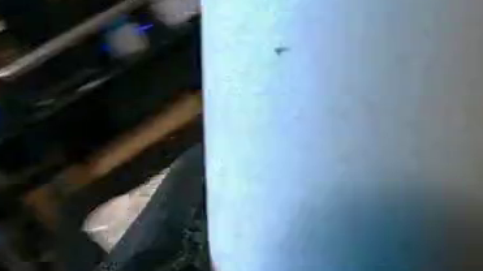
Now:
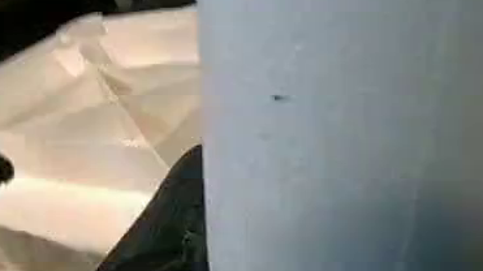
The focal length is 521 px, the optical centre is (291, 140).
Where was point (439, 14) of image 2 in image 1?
out of view
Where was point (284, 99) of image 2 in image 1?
moved
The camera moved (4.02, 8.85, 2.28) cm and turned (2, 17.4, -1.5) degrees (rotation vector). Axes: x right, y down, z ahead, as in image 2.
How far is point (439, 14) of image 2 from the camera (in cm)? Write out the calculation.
Same point in image 1: out of view, so can't triangulate
Depth by eye ≈ 4.3 cm
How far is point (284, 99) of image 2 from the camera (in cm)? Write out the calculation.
Same point in image 1: it moved, so can't triangulate
Depth by eye ≈ 5.0 cm
